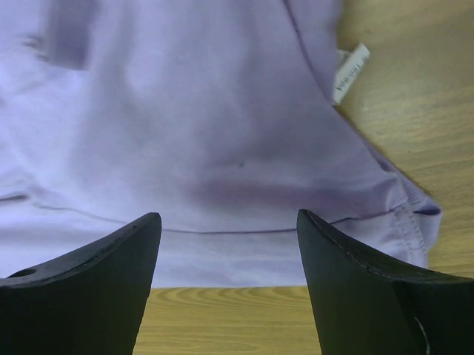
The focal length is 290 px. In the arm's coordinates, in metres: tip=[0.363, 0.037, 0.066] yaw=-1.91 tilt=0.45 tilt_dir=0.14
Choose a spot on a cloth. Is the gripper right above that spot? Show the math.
Cloth: pixel (196, 118)
Going straight down, the gripper lands at: (240, 190)
Error right in the image ≈ -0.023 m
Error up in the image ≈ 0.043 m
Image right, in the arm's axes = (cos(yaw), sin(yaw)) = (cos(-1.91), sin(-1.91)) = (-0.333, -0.943)
Image up, in the arm's axes = (-sin(yaw), cos(yaw)) = (0.943, -0.333)
Move = error right · image right + error up · image up = -0.023 · (-0.333, -0.943) + 0.043 · (0.943, -0.333) = (0.048, 0.007) m
Goal = tip + move = (0.363, 0.037) + (0.048, 0.007) = (0.411, 0.044) m
Distance to move = √(0.048² + 0.007²) = 0.049 m
Lined up (within 0.02 m)? 0.049 ≥ 0.02, so no
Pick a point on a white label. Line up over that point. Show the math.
White label: pixel (352, 66)
Going straight down, the gripper lands at: (240, 190)
Error right in the image ≈ 0.053 m
Error up in the image ≈ 0.070 m
Image right, in the arm's axes = (cos(yaw), sin(yaw)) = (cos(-1.91), sin(-1.91)) = (-0.333, -0.943)
Image up, in the arm's axes = (-sin(yaw), cos(yaw)) = (0.943, -0.333)
Move = error right · image right + error up · image up = 0.053 · (-0.333, -0.943) + 0.070 · (0.943, -0.333) = (0.048, -0.073) m
Goal = tip + move = (0.363, 0.037) + (0.048, -0.073) = (0.411, -0.036) m
Distance to move = √(0.048² + (-0.073)²) = 0.087 m
Lined up to begin with (within 0.02 m)? 0.087 ≥ 0.02, so no
